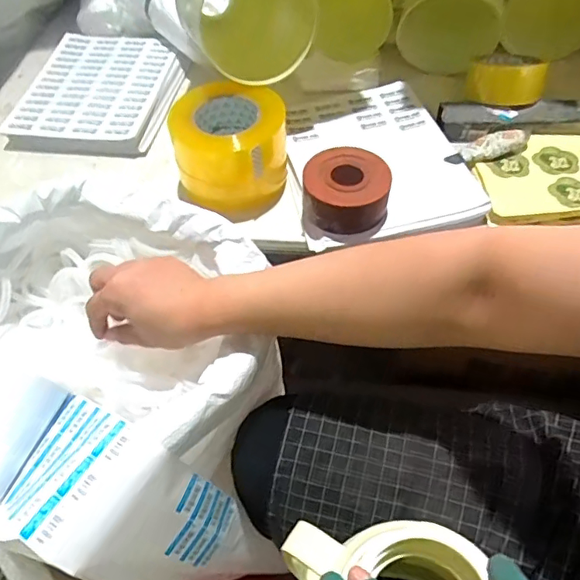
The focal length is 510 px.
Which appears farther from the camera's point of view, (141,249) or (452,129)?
(452,129)

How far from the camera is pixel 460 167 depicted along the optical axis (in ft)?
2.09

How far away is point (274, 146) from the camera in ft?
2.01

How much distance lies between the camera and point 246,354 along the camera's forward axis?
1.456ft

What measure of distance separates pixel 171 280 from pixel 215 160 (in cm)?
19.7

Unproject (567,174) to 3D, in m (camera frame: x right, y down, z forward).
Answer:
(0.335, -0.139, 0.625)

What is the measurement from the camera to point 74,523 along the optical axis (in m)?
0.37

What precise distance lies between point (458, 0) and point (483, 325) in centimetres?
52.1

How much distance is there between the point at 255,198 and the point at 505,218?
0.29m

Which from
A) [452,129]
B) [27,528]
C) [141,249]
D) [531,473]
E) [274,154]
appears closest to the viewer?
[27,528]

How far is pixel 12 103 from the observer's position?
78.7 centimetres

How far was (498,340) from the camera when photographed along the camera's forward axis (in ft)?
1.20

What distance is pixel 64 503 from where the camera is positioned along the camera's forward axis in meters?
0.38

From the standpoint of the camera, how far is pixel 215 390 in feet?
1.39

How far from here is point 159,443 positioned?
1.313 feet

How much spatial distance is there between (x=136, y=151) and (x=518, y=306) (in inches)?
21.98

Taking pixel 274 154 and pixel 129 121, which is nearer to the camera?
pixel 274 154

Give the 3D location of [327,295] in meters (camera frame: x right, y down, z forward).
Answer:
(0.029, 0.004, 0.399)

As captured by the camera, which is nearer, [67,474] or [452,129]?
[67,474]

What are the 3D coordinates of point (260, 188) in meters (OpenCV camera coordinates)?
(-0.036, -0.121, 0.612)

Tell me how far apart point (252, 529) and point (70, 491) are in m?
0.22

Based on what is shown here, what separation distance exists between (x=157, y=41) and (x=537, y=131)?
0.60 m

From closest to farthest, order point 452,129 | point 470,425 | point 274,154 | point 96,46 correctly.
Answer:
point 470,425, point 274,154, point 452,129, point 96,46
